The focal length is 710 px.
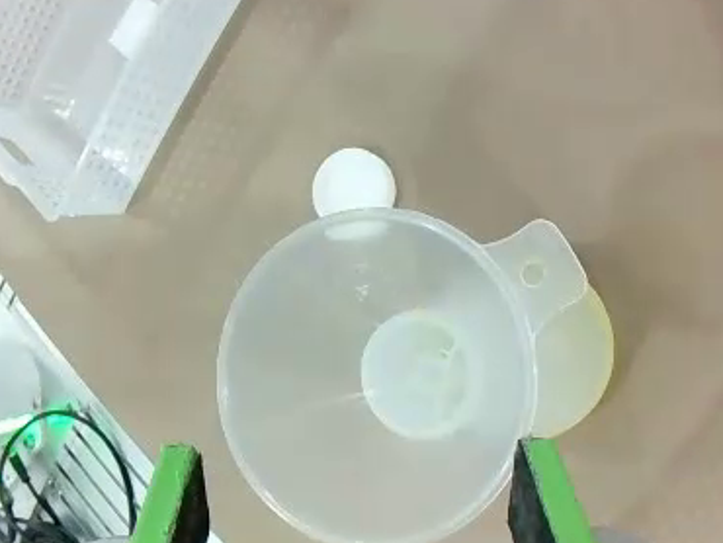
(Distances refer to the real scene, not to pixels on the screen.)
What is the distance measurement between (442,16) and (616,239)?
176 mm

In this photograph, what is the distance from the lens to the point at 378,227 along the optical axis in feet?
0.701

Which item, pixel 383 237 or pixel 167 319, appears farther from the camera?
pixel 167 319

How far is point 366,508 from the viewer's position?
0.686ft

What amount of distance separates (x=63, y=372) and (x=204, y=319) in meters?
0.363

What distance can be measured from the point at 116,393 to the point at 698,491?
0.431m

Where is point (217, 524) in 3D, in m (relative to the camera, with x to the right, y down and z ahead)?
(-0.105, 0.186, 0.492)

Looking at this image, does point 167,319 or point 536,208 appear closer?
point 536,208

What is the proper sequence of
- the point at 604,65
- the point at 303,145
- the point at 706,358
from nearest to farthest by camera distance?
1. the point at 706,358
2. the point at 604,65
3. the point at 303,145

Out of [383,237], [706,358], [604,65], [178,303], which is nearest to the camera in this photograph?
[383,237]

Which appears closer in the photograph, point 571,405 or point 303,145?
point 571,405

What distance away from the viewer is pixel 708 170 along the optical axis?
0.356m

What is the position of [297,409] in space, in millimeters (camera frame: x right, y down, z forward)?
(-21, 46, 232)

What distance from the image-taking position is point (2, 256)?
0.620 metres

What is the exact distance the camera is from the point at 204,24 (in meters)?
0.483

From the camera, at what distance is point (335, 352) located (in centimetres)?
24.7

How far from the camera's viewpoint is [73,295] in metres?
0.569

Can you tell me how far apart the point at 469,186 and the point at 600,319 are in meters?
0.112

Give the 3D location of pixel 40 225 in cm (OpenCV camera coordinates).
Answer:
(-28.9, -4.3, 59.3)

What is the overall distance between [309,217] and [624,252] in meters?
0.203

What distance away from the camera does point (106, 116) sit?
459mm

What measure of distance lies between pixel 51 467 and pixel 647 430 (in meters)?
0.679

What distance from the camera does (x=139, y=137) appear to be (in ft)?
1.647
